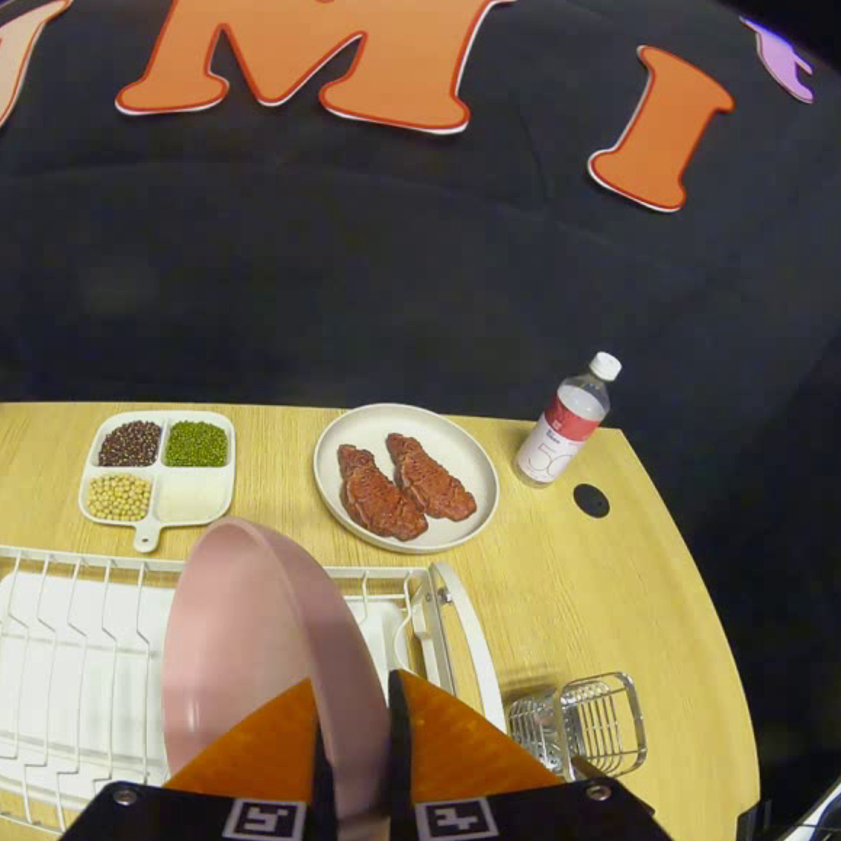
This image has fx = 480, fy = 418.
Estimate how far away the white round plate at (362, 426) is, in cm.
50.4
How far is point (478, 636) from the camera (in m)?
0.258
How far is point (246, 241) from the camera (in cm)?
42.9
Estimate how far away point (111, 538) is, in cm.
38.1
